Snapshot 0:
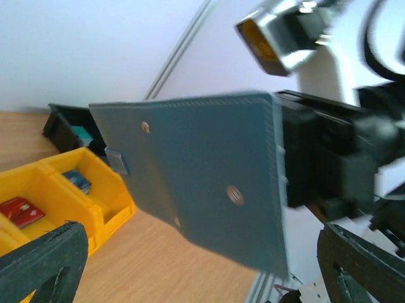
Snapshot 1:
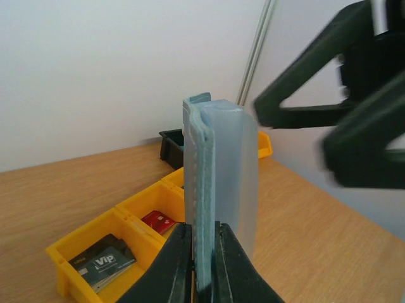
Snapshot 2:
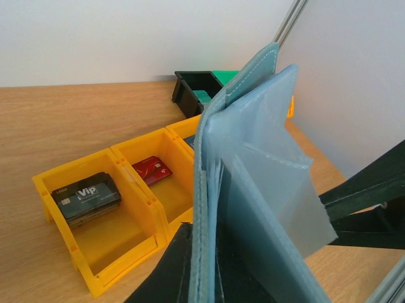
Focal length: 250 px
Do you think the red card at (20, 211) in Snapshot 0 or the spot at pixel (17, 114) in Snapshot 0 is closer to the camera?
red card at (20, 211) in Snapshot 0
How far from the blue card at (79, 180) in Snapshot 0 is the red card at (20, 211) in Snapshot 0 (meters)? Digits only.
0.13
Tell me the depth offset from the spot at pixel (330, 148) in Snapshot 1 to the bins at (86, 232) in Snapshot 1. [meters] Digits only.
0.32
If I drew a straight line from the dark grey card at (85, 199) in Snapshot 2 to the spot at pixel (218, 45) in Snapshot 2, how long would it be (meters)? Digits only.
0.58
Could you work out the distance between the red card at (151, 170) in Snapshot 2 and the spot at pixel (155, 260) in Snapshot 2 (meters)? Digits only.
0.17
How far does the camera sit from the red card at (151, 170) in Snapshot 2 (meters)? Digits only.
0.49
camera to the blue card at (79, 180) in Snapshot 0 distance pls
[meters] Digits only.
0.52
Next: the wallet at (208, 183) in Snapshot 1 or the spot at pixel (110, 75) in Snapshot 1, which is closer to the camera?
wallet at (208, 183) in Snapshot 1
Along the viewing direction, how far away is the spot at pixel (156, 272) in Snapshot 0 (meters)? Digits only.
0.49
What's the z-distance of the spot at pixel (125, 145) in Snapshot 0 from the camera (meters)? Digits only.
0.18
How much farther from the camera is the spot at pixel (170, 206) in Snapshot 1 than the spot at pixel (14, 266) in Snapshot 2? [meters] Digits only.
0.18
